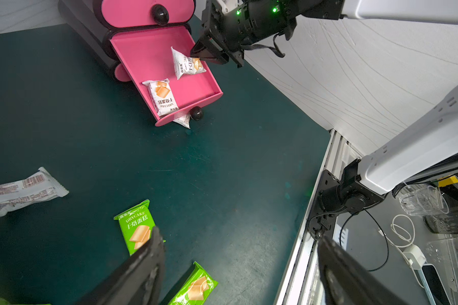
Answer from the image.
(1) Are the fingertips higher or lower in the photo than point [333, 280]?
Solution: higher
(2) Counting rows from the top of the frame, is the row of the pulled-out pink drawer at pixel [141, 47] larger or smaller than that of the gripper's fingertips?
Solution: smaller
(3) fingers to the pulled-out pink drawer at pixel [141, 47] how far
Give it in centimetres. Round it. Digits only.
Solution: 40
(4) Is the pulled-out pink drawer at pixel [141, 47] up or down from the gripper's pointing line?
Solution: up
